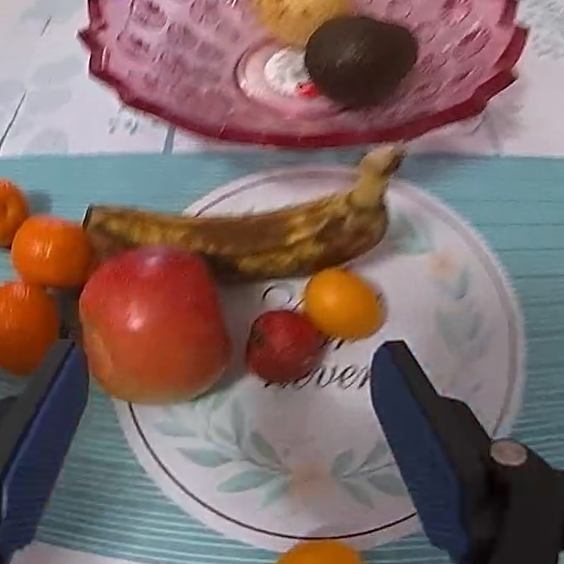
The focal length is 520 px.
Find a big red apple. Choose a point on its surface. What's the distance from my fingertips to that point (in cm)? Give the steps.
Where the fingertips would meet: at (233, 354), depth: about 12.9 cm
Big red apple: at (153, 330), depth: about 18.7 cm
Forward = object depth - fingertip depth = 18.7 - 12.9 = 5.8 cm
Right of the fingertips: about -2.9 cm
Down from the fingertips: about 0.8 cm
Total distance = sqrt(forward^2 + right^2 + down^2) = sqrt(5.8^2 + (-2.9)^2 + 0.8^2) = 6.5 cm
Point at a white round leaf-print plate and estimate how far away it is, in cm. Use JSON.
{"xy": [276, 467], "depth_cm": 20.4}
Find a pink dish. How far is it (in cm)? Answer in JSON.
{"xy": [173, 35], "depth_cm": 35.0}
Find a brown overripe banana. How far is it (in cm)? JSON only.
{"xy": [304, 238], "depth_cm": 22.2}
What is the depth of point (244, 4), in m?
0.38
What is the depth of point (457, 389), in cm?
21.3
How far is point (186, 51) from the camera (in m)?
0.35
